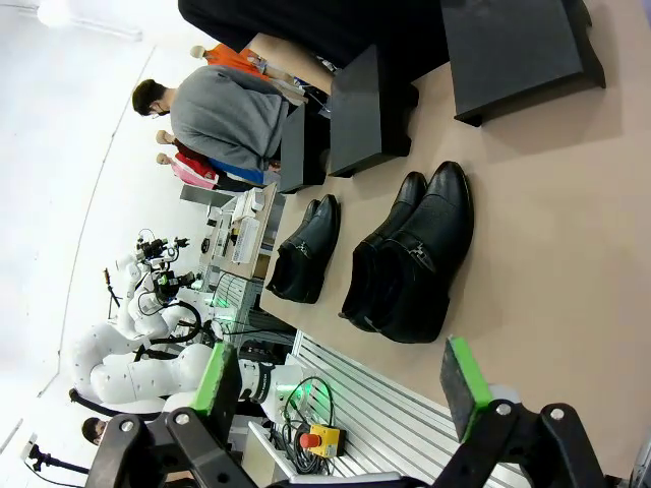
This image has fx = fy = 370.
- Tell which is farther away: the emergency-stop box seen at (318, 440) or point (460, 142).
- The emergency-stop box seen at (318, 440)
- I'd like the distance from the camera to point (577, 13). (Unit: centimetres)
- Around 30.6 centimetres
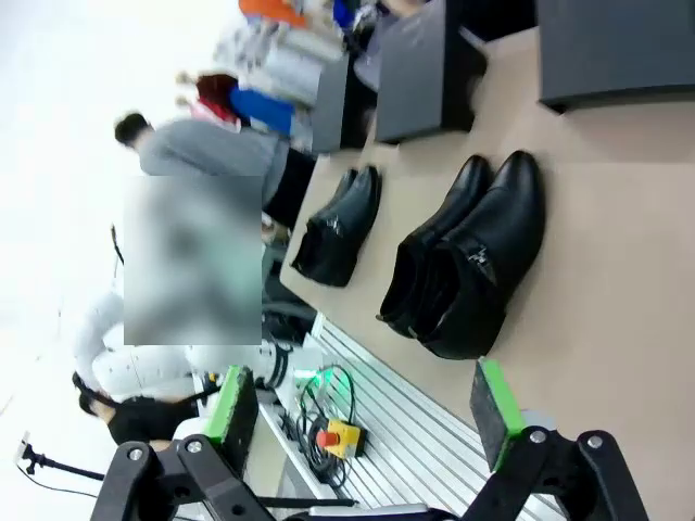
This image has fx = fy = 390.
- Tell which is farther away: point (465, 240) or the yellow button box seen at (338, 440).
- The yellow button box seen at (338, 440)
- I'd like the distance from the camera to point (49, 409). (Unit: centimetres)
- Around 247.5 centimetres
